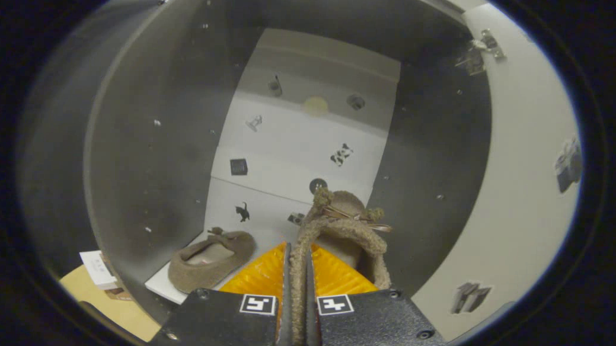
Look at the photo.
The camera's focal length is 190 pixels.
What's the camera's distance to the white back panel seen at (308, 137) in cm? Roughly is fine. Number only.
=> 39
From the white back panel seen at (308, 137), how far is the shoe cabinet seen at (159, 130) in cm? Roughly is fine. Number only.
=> 28
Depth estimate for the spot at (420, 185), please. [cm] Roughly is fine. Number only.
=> 24
